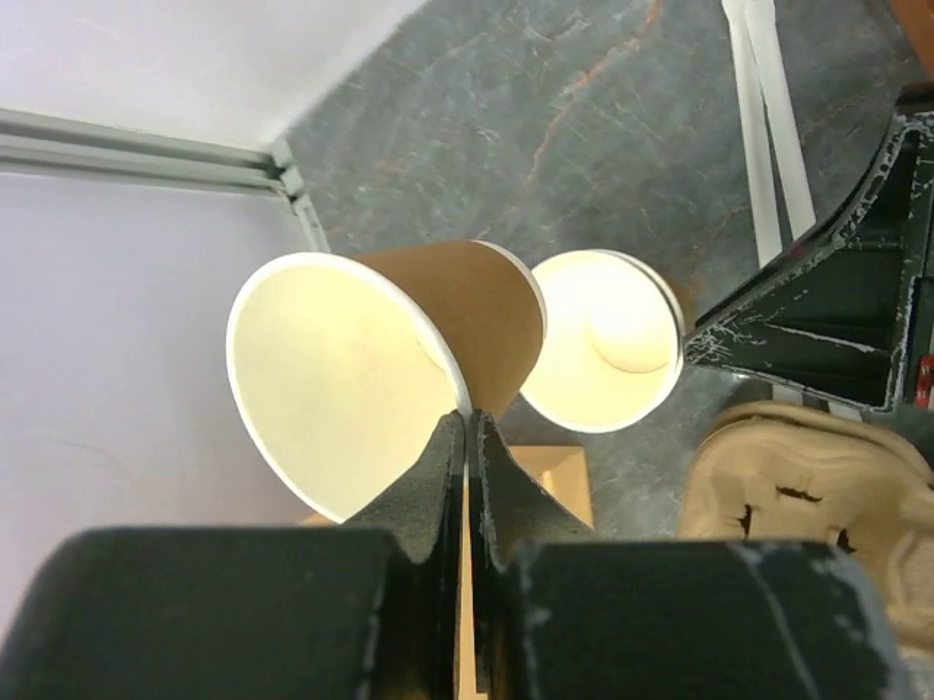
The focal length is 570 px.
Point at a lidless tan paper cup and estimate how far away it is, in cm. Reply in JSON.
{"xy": [352, 350], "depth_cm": 20.6}
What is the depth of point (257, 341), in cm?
18.4
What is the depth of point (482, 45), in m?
0.393
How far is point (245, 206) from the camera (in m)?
0.537
